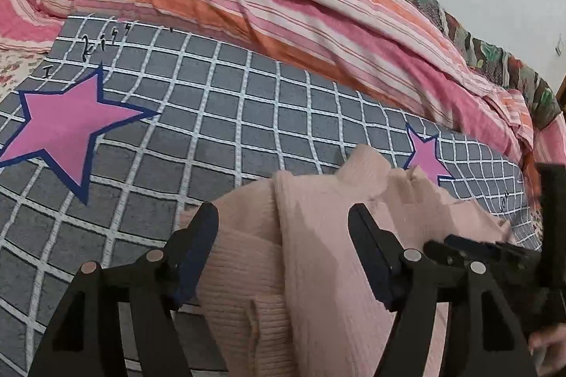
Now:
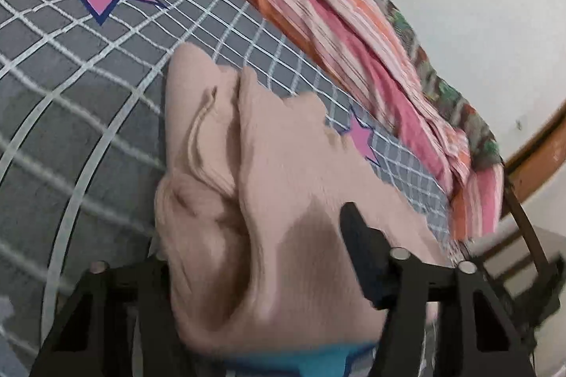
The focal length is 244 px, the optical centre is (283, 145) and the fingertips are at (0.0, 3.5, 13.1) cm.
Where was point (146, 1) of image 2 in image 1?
[129, 120]
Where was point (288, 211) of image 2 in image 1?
out of view
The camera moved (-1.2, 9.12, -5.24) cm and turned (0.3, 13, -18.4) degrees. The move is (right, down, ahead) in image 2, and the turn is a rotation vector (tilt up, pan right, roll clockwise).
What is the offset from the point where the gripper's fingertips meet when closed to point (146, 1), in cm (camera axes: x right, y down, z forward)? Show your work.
In image 1: (129, 120)
Lens distortion: too large to triangulate
Depth by eye: about 20.9 cm
Right of the camera: about -15.6 cm
Down from the camera: about -16.3 cm
Offset = (right, down, depth) - fingertips = (-15.6, -16.3, 20.9) - (0.0, 3.5, 13.1) = (-15.6, -19.8, 7.8) cm
If I closed now, would that point be between the fingertips? no
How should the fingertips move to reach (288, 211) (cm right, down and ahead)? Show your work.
In image 1: out of view, so can't triangulate
Depth by eye: about 11.3 cm
Right of the camera = (x - centre x) * depth / focal length = (288 - 283) * 11.3 / 244 = 0.2 cm
Down from the camera = (y - centre y) * depth / focal length = (211 - 145) * 11.3 / 244 = 3.1 cm
Offset = (right, down, depth) - fingertips = (0.2, 3.1, 11.3) - (0.0, 3.5, 13.1) = (0.2, -0.4, -1.8) cm
If I closed now, would that point be between the fingertips? yes
